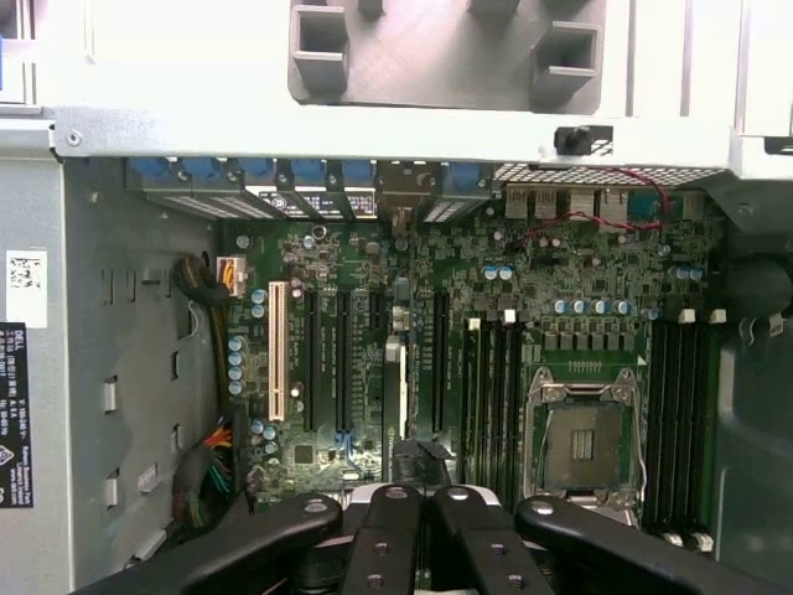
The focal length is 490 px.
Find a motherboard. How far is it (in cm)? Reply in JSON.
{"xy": [488, 335], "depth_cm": 31.0}
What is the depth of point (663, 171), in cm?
18.1
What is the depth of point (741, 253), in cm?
30.1
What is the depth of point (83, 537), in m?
0.174
